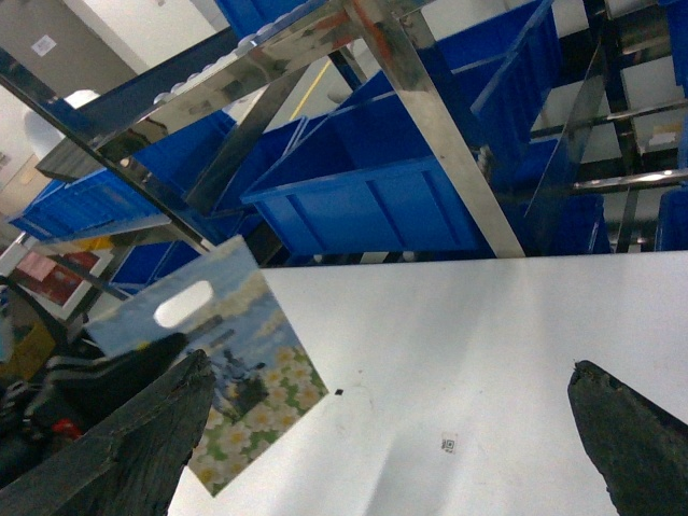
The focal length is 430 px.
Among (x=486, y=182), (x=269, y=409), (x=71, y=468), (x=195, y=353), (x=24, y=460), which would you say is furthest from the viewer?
(x=486, y=182)

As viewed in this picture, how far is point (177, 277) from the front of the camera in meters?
0.307

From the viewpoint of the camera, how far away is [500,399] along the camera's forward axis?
1.430 feet

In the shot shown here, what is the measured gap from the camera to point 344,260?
2.806 feet

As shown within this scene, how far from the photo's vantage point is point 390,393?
51.9 centimetres

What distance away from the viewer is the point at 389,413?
50.1 centimetres

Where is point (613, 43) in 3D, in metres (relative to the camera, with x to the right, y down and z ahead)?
(0.579, -0.462, 0.917)

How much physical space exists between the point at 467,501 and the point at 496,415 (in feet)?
0.283

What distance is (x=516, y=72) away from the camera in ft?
2.478

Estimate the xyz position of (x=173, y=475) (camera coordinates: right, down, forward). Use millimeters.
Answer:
(-34, 44, 85)

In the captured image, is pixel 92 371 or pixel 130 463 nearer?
pixel 130 463

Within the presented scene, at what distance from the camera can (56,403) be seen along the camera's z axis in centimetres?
24.7

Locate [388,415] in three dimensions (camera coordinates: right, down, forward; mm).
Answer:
(52, 186, 501)

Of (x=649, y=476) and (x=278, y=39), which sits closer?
(x=649, y=476)

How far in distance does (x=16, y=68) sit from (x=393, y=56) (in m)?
0.743

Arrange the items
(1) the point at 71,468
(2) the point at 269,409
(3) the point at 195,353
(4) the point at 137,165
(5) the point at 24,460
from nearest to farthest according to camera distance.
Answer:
(1) the point at 71,468
(3) the point at 195,353
(5) the point at 24,460
(2) the point at 269,409
(4) the point at 137,165

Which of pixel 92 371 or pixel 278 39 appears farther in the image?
pixel 278 39

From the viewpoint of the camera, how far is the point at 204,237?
0.914m

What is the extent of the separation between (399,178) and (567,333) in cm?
30.1

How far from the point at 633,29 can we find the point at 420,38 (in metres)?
0.820

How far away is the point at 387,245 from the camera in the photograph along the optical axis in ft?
2.436

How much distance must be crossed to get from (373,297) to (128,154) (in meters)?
0.509

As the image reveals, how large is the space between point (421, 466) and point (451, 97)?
37.0 cm
